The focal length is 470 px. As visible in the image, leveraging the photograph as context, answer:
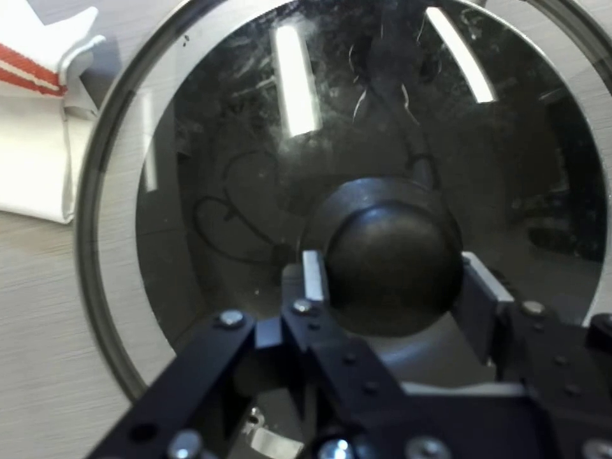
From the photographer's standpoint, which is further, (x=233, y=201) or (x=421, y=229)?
(x=233, y=201)

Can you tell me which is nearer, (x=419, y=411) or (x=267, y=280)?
(x=419, y=411)

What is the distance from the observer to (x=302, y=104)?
0.679ft

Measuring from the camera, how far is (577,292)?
21.5cm

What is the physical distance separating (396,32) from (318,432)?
0.17 metres

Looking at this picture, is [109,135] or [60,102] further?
[60,102]

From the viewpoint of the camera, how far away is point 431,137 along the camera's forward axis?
0.21m

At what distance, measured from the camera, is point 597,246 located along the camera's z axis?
0.701 feet

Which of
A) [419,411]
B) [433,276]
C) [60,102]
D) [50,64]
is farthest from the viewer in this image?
[60,102]

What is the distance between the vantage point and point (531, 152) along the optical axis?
21.1 centimetres

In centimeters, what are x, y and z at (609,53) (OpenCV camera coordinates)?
(13.1, -7.6, 20.4)

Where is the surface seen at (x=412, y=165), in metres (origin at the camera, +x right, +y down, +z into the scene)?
(0.047, -0.029, 0.210)

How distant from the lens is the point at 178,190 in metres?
0.21

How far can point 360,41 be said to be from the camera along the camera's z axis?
20.5cm

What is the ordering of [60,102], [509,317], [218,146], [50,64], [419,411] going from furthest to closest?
1. [60,102]
2. [50,64]
3. [218,146]
4. [509,317]
5. [419,411]

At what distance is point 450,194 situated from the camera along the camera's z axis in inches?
8.33

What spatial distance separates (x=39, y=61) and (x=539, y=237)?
0.30m

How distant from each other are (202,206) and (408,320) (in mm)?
106

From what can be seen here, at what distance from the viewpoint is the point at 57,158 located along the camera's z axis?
352 millimetres

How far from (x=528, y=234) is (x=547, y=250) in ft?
0.04

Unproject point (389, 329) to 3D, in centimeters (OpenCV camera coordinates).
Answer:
(2.9, 3.4, 16.1)

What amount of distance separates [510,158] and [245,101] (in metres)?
0.12

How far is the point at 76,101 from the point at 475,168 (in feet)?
0.93
